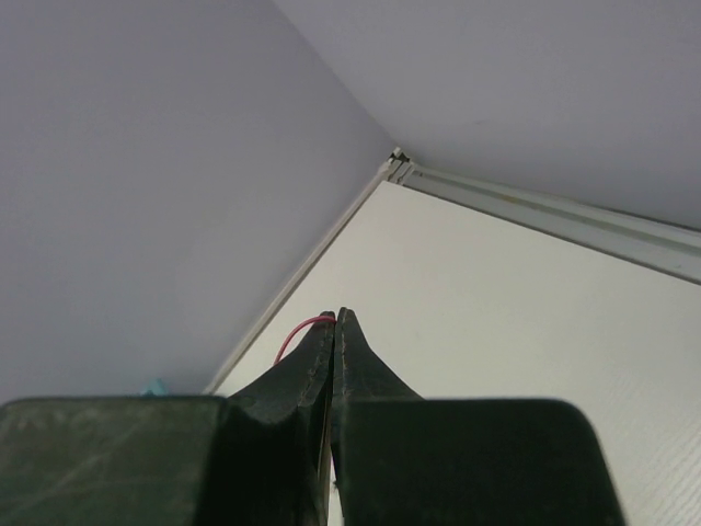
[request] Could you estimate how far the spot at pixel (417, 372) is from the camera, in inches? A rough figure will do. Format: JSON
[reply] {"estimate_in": 19}
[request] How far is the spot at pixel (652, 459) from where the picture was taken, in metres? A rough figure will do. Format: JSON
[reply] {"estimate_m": 0.31}
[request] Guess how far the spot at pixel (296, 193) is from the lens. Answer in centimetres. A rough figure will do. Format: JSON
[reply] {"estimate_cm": 73}
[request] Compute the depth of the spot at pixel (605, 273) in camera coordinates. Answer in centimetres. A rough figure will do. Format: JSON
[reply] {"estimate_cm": 40}
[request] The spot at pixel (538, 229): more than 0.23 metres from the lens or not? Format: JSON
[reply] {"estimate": true}
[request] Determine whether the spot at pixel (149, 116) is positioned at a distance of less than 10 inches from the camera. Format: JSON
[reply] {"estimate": false}
